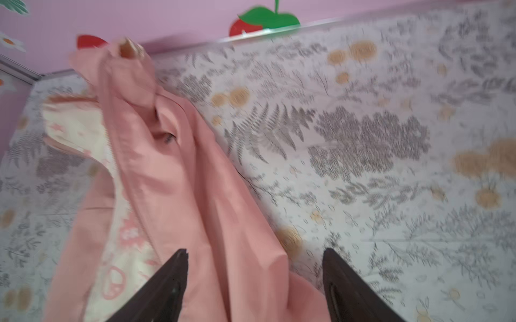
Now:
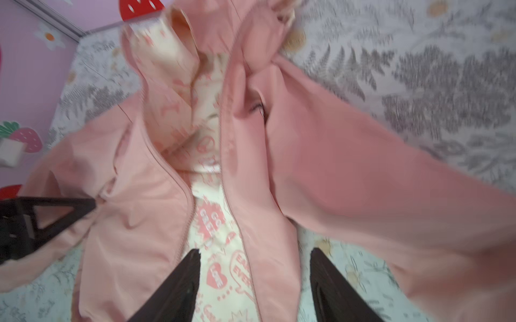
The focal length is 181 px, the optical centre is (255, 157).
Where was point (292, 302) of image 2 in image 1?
out of view
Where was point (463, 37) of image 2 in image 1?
[360, 101]
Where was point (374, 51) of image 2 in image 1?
[301, 108]
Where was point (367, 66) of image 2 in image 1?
[296, 120]
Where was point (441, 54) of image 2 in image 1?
[347, 113]
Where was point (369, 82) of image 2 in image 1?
[298, 134]
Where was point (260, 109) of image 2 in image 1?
moved
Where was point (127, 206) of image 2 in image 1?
hidden
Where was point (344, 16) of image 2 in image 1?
[278, 78]
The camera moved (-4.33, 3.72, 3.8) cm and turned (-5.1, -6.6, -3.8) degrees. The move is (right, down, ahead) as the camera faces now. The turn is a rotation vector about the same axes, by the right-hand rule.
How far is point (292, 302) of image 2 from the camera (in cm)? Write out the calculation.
In image 1: out of view, so can't triangulate
Estimated depth ≈ 19.9 cm
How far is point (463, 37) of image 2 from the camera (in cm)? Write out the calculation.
In image 1: (360, 101)
Lens distortion: small, but non-square pixels can throw off triangulation
Estimated depth ≈ 20.4 cm
